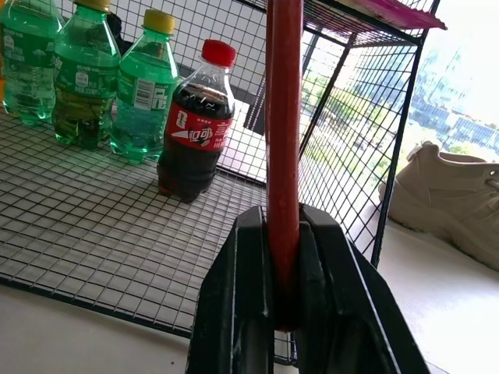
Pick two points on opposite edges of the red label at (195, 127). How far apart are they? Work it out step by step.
Actual span ≈ 5.5 cm
Endpoints: (168, 120), (226, 136)
Apparent span = √((226 − 168)² + (136 − 120)²) = 60 px
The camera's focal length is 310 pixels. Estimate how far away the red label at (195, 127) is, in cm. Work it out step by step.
Depth = focal length × actual span ÷ apparent span = 310 × 5.5 ÷ 60 = 28.4 cm
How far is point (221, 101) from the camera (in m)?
0.278
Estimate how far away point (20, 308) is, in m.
0.170
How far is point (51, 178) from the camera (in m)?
0.277
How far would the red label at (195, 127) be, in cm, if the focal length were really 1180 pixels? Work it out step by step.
Depth = focal length × actual span ÷ apparent span = 1180 × 5.5 ÷ 60 = 108.2 cm
